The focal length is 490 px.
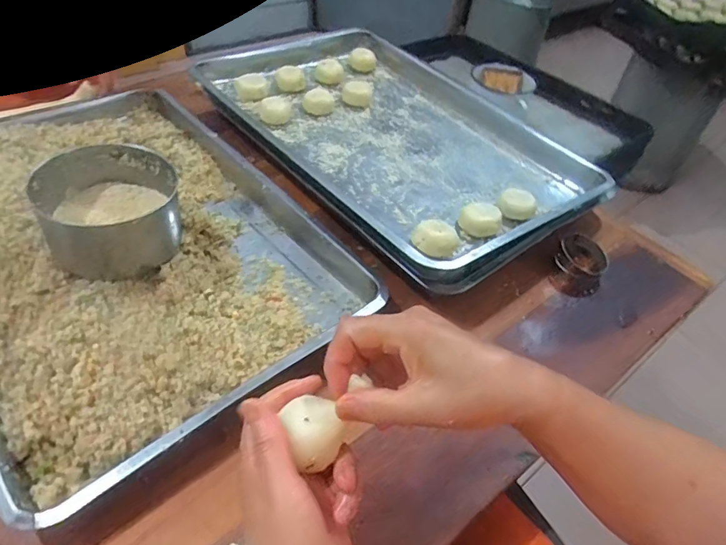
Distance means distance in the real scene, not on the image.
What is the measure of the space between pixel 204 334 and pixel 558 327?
419mm

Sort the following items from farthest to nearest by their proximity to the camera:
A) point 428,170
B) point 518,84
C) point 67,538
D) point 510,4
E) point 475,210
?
point 510,4
point 518,84
point 428,170
point 475,210
point 67,538

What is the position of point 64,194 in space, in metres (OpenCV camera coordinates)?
(-0.334, -0.088, 0.552)

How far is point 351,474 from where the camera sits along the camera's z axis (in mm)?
309

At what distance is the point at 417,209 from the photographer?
0.670m

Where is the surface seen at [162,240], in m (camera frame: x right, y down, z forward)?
(-0.222, -0.036, 0.545)

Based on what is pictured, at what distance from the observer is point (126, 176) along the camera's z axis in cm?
56.6

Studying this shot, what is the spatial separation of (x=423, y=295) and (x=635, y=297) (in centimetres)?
27.8

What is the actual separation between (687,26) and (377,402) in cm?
190.2

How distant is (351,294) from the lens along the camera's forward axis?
58.4cm

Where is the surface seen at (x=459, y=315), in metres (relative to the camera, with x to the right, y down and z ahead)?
(0.115, 0.051, 0.590)

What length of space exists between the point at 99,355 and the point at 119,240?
0.121 meters

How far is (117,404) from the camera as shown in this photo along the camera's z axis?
420 millimetres

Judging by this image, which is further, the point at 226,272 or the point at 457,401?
the point at 226,272

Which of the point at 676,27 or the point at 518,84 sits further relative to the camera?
the point at 676,27

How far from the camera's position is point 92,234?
0.479 meters

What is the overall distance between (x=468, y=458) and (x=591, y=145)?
3.106 ft

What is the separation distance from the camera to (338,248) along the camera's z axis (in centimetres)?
58.7

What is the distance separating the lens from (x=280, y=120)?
2.567 feet

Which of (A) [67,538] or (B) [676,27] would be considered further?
(B) [676,27]

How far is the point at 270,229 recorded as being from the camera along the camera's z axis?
2.174ft

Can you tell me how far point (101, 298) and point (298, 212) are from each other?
24.6cm

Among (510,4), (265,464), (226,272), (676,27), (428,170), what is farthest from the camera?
(510,4)
